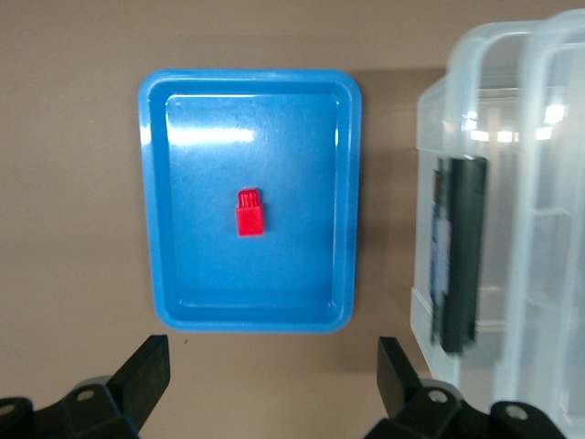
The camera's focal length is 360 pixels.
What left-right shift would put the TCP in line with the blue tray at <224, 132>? 8.0 centimeters to the left
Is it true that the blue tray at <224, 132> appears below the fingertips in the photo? no
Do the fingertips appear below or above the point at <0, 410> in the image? above
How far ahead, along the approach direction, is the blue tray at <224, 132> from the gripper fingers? 29.7 centimeters
